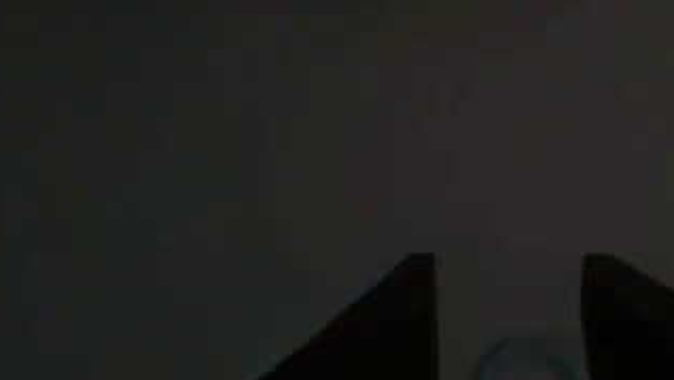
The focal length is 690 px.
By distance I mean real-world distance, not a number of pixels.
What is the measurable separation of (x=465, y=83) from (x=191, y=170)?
9.1cm

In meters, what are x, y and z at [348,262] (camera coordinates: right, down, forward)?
(0.005, 0.023, 0.220)

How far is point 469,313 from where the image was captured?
21.8 cm

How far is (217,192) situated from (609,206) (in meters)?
0.127

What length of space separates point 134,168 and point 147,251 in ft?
0.084

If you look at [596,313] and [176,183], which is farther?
[176,183]

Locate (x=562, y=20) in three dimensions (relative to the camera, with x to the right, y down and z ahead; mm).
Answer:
(77, -58, 224)

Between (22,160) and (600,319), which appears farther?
(22,160)

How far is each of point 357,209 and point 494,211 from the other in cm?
4.5

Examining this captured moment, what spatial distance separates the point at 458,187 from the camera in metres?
0.221

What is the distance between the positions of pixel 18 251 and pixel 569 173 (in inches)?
6.78

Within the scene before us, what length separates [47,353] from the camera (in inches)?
8.65

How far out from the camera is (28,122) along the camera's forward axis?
0.224 metres

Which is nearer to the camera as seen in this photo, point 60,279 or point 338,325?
point 338,325

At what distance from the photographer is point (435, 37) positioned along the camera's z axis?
224 mm

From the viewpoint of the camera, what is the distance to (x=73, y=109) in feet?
0.736

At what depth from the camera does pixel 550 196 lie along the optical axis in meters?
0.220

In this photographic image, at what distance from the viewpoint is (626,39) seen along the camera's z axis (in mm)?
223

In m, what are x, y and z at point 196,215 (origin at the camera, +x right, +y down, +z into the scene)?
(-0.042, 0.008, 0.222)

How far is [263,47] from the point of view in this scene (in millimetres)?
225

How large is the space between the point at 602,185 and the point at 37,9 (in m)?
0.189
